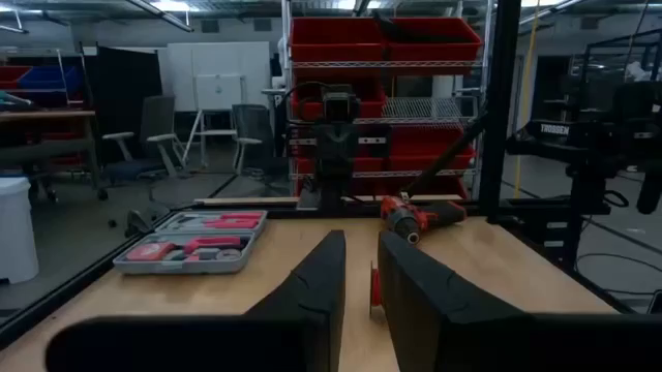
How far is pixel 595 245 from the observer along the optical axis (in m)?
2.54

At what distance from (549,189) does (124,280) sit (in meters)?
4.08

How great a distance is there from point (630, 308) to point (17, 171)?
15.011 ft

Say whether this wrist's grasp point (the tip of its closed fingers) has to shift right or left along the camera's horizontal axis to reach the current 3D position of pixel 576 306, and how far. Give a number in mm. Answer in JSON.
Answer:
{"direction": "right", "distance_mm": 299}

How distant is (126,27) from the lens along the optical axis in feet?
16.46

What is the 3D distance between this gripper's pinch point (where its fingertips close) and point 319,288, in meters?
0.04

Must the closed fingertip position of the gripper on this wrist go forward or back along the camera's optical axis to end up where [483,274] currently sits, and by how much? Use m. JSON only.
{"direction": "forward", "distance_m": 0.399}

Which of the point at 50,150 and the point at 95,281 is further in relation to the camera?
the point at 50,150

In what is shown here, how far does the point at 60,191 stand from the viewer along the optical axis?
3997 mm

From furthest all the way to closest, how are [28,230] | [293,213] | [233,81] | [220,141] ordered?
[220,141], [233,81], [28,230], [293,213]

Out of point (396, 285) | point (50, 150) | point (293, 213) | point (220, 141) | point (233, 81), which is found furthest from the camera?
point (220, 141)

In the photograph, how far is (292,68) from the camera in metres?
1.92

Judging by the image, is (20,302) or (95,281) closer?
(95,281)

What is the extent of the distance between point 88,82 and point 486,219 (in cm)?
475.8

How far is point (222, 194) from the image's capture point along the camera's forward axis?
3.63 meters

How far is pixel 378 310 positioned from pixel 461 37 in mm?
2043

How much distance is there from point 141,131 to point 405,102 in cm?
222.5

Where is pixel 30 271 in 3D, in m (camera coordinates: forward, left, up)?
(2.088, 1.906, -0.520)

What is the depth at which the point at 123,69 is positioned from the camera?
3.64 metres

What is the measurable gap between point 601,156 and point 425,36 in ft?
4.78

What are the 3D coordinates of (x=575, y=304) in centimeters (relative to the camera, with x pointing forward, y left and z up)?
(42.7, -31.2, -14.9)

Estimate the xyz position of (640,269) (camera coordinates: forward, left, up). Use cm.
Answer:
(216.1, -200.5, -52.5)

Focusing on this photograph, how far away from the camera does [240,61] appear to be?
185.94 inches

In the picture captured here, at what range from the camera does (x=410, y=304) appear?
0.247ft

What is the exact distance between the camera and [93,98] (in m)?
3.63

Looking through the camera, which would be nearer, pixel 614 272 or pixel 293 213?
pixel 293 213

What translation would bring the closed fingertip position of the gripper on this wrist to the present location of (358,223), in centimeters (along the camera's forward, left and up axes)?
(62.8, -4.5, -5.8)
